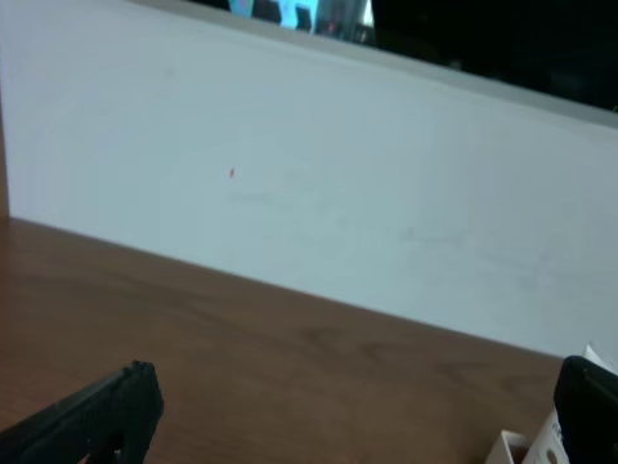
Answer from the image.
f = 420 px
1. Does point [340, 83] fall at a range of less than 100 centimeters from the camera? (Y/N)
Y
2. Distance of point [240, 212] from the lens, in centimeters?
65.0 centimeters
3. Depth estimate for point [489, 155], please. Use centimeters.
55.0 centimeters
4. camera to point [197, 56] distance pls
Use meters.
0.578 meters
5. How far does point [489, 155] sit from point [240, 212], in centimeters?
37.2 centimeters
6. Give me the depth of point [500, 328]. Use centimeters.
64.4 centimeters
